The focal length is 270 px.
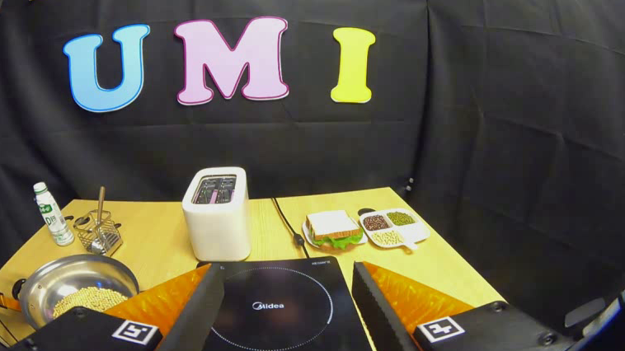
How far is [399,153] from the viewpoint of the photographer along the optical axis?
109.6 centimetres

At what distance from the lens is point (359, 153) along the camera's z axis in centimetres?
103.6

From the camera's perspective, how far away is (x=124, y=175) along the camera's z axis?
795 millimetres

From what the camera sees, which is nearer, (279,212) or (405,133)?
(279,212)

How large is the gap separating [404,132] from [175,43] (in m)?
0.956

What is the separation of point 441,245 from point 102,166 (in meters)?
1.112

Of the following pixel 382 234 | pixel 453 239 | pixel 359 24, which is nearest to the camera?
pixel 382 234

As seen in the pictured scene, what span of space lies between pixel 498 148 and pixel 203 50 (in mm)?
1103

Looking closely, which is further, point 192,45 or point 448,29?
point 448,29

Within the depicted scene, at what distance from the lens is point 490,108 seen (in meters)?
0.800

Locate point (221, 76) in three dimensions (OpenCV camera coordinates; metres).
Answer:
(-0.289, -0.359, 0.760)

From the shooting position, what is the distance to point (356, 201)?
0.832 m

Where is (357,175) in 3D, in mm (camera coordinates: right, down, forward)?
(184, 4, 1077)

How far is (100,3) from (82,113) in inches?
18.09

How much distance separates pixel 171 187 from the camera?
87.4 centimetres

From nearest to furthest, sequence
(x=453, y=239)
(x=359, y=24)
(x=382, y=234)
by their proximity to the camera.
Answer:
(x=382, y=234) → (x=359, y=24) → (x=453, y=239)

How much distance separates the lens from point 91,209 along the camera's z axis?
682 millimetres

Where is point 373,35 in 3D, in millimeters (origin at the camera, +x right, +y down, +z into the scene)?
(244, -588, 852)

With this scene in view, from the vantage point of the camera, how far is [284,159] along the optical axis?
95.1 cm

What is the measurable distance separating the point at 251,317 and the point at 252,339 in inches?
1.82

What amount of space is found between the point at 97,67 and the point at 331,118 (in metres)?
0.870

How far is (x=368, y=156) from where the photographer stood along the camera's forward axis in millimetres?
1055

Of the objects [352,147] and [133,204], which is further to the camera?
[352,147]
